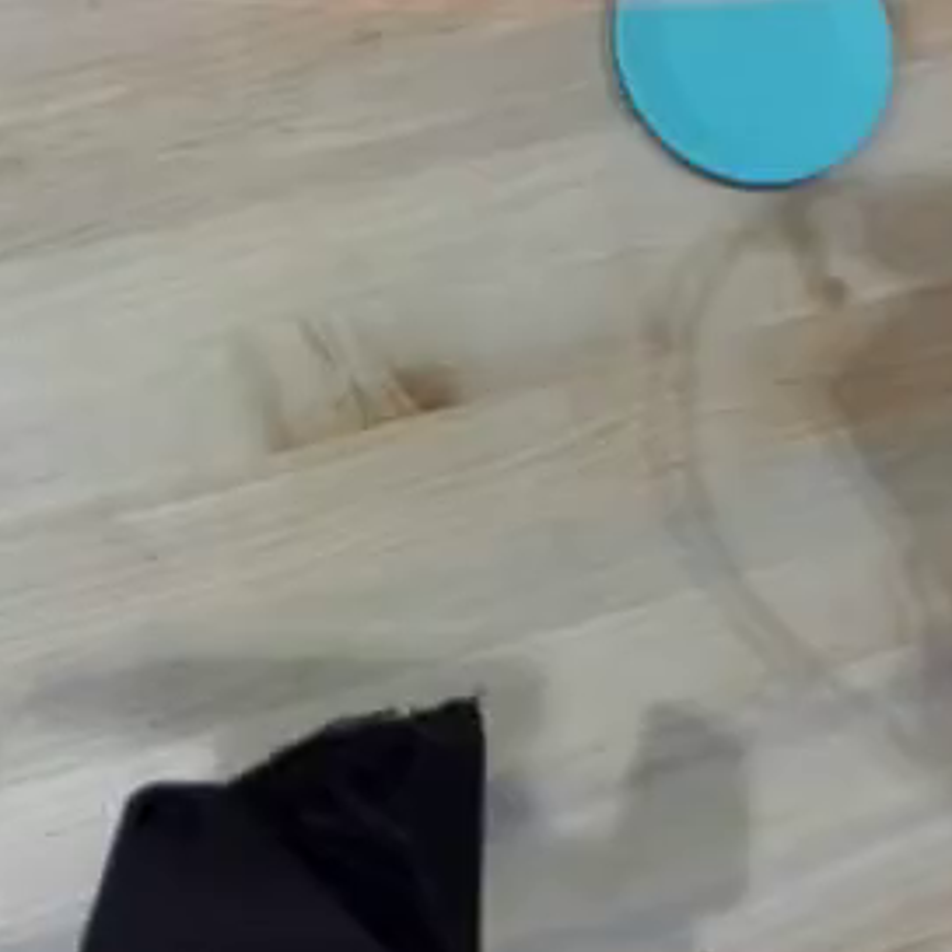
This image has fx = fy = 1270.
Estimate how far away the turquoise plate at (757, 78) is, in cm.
52.6
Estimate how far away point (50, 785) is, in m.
0.448
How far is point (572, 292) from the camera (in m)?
0.493
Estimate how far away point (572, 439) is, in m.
0.488
